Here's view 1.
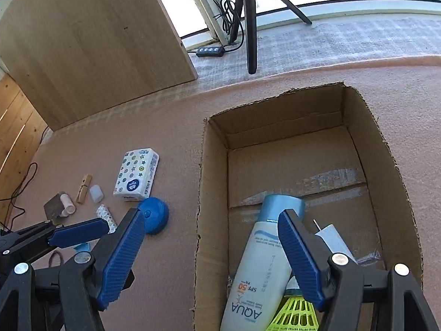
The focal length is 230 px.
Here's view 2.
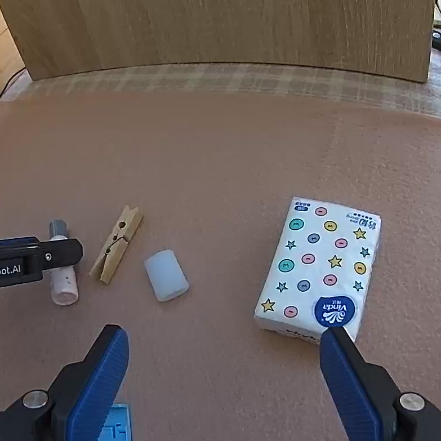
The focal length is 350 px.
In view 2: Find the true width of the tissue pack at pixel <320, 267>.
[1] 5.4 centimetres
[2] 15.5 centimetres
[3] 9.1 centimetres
1
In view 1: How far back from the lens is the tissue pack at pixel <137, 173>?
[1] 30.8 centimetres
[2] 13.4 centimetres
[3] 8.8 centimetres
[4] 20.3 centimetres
1
